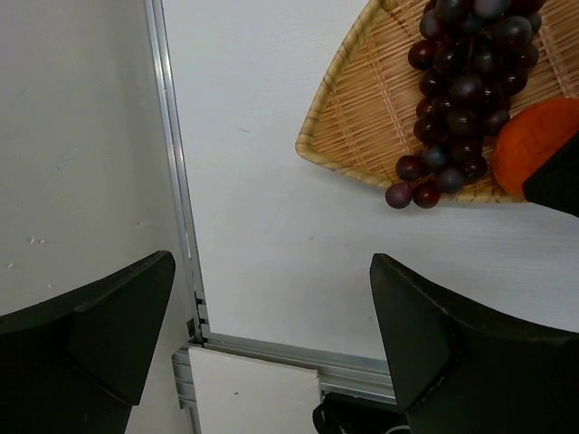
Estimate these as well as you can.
<question>How far should I advance the hand so its fingertips are level with the wicker fruit bowl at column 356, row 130? No need to be exact. Reply in plain English.</question>
<answer>The axial distance from the jaws to the wicker fruit bowl is 17 cm.</answer>
<question>Need the left-right offset of the wicker fruit bowl wrt the fingertips. No need to be exact. Reply in plain English.</question>
<answer>The left/right displacement of the wicker fruit bowl relative to the tool tip is 7 cm right.</answer>
